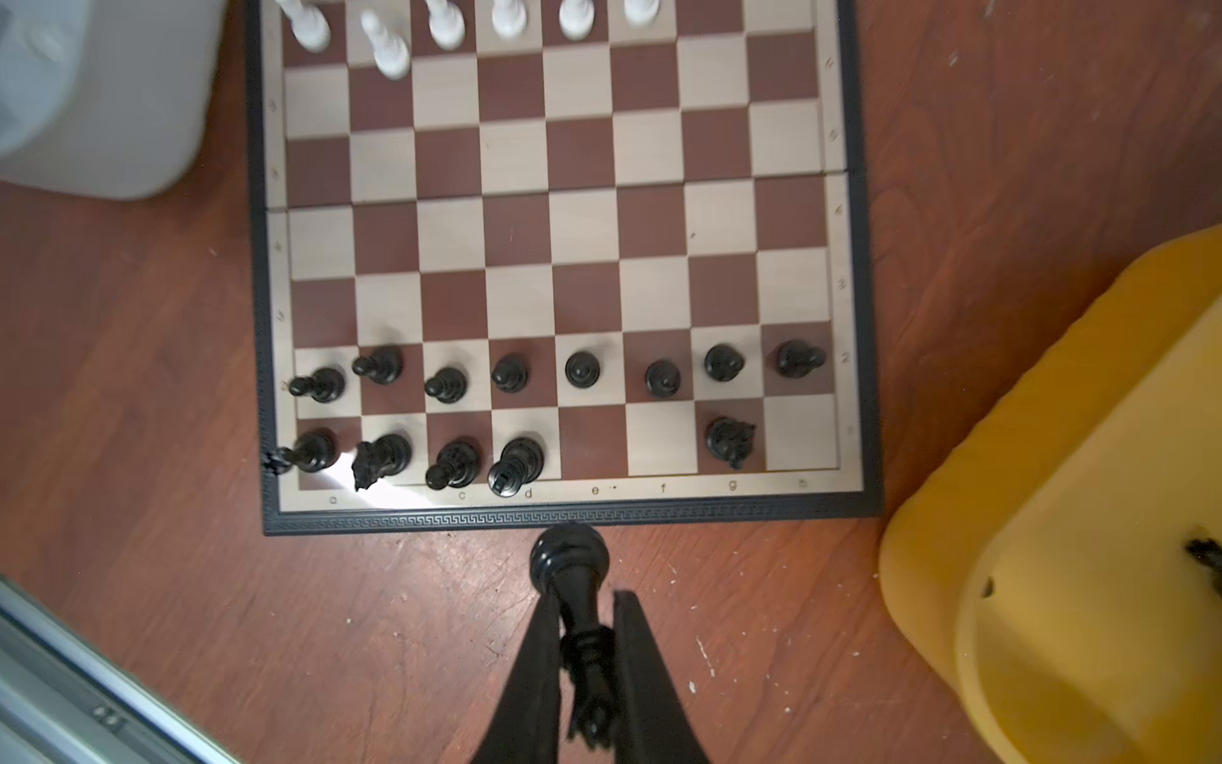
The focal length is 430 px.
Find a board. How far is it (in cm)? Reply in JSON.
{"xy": [608, 195], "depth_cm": 19.9}
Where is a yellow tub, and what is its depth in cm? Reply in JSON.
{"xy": [1050, 595], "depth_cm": 20.3}
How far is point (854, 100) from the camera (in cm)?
19.7
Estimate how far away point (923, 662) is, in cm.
20.7
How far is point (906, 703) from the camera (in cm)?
20.7
